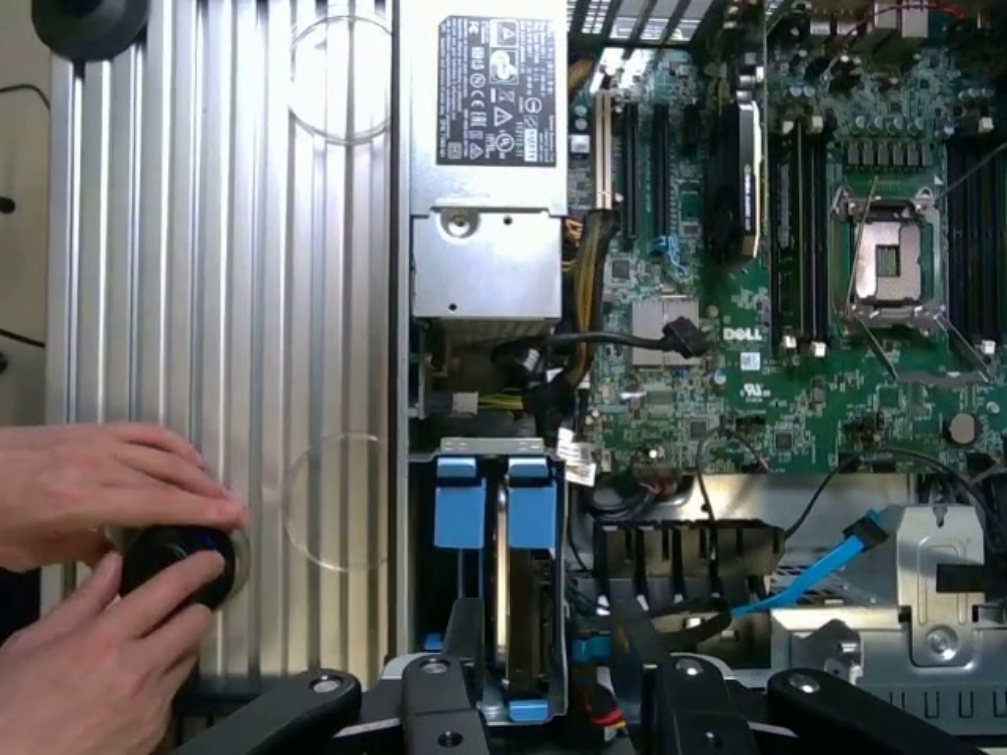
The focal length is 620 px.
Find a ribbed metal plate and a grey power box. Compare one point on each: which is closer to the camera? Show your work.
Ribbed metal plate: at (222, 290), depth ≈ 42.7 cm
Grey power box: at (483, 93), depth ≈ 26.0 cm
Comparison: 26.0 < 42.7
Closer to the camera: grey power box
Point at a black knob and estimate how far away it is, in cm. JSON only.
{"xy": [159, 546], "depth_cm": 36.9}
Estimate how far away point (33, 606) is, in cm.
41.7
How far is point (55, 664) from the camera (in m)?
0.309
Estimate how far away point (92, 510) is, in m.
0.337
